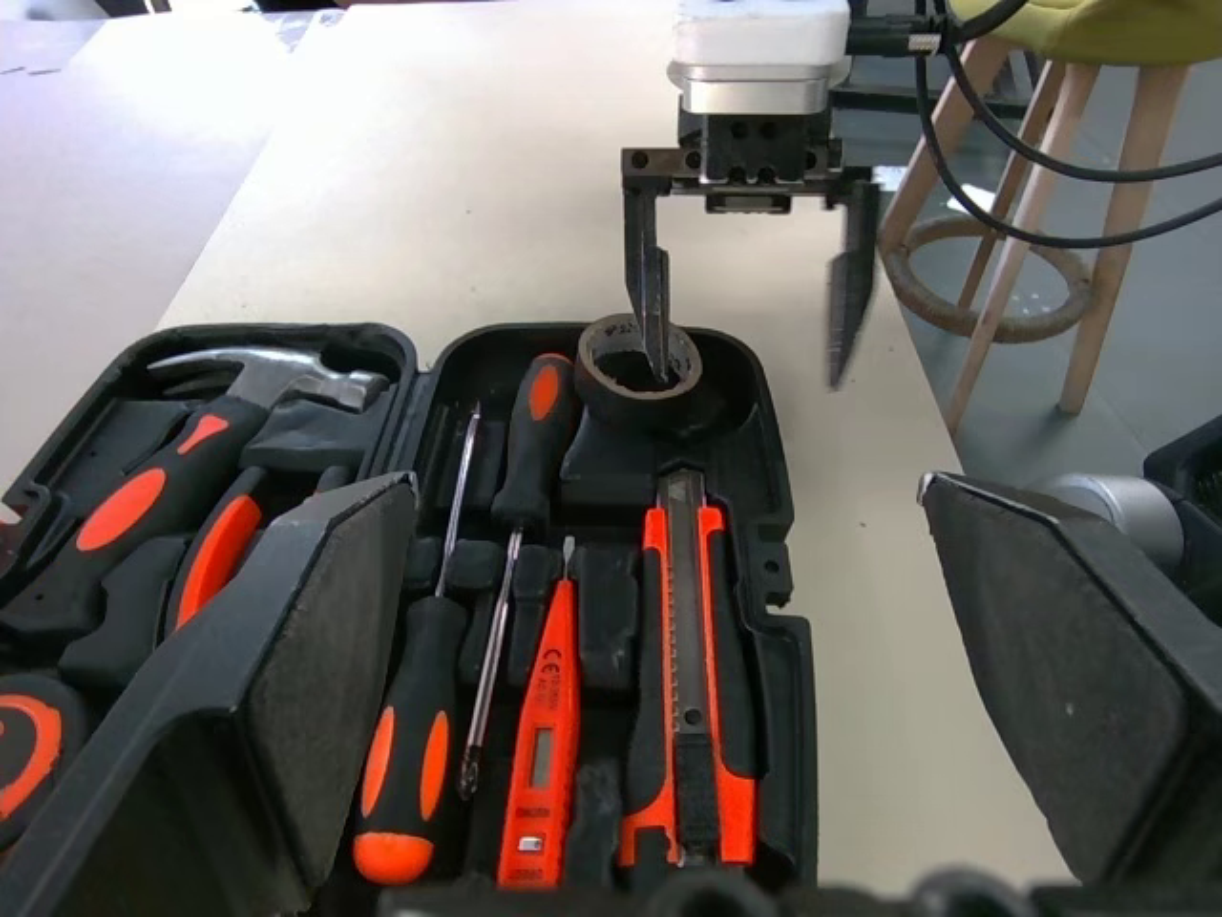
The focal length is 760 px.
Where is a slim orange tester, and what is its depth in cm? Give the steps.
Pixel: (545, 734)
Endpoints: (522, 711), (579, 719)
Span in the image = √((579 - 522)² + (719 - 711)²) = 58 px
Actual span ≈ 1.7 cm
Distance = focal length × actual span / span in the image = 760 × 1.7 / 58 = 22.3 cm
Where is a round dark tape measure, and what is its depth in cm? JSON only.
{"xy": [640, 373], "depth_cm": 30.6}
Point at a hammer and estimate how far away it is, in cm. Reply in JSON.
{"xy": [260, 377], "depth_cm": 31.9}
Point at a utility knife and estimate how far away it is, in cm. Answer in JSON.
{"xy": [692, 669], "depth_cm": 22.6}
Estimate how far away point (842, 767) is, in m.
0.22
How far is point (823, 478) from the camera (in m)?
0.29
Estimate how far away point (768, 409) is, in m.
0.29
